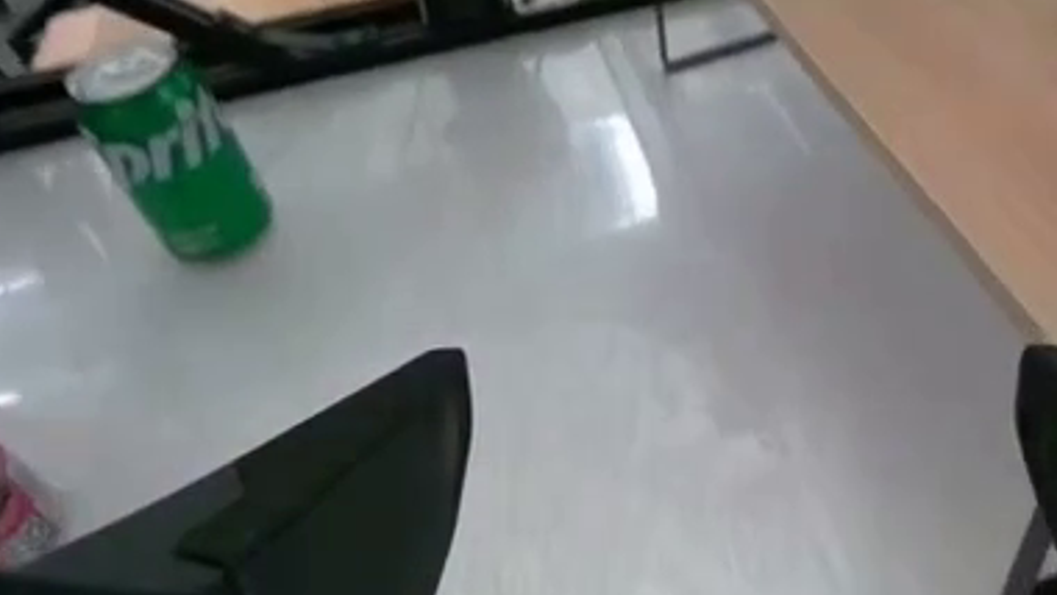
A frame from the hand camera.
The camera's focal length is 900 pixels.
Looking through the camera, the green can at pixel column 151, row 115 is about 18.4 inches away.
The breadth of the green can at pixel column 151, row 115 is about 2.5 inches.
